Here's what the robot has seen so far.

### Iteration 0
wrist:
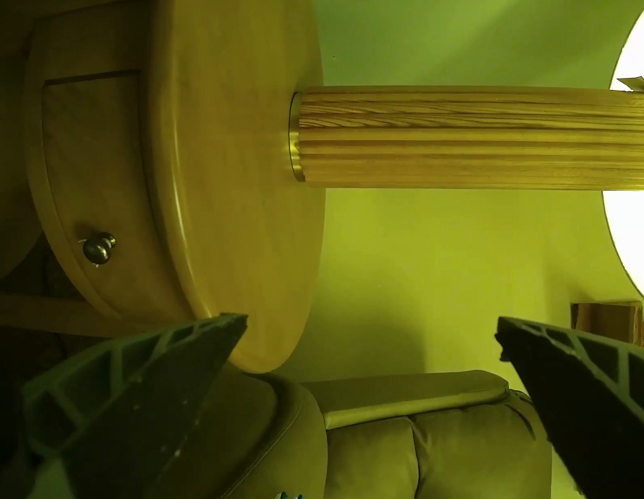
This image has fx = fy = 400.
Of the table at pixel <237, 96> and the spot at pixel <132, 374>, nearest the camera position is the spot at pixel <132, 374>.
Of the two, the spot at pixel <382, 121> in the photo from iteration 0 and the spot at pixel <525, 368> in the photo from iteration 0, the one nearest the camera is the spot at pixel <525, 368> in the photo from iteration 0.
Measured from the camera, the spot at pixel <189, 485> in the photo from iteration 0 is 36.5 cm away.

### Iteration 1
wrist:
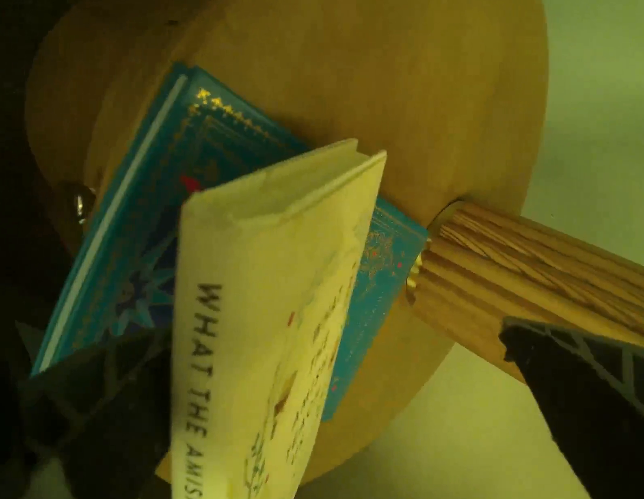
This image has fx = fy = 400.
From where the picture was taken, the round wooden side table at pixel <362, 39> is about 18.3 cm away.
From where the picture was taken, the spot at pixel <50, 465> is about 5.9 cm away.
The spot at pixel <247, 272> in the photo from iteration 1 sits 7.2 cm from the camera.
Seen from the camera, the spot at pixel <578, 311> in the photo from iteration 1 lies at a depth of 23.1 cm.
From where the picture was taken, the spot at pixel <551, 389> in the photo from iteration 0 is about 7.8 cm away.
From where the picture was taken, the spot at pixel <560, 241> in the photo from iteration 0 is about 117.2 cm away.
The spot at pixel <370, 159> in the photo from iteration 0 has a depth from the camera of 41.5 cm.
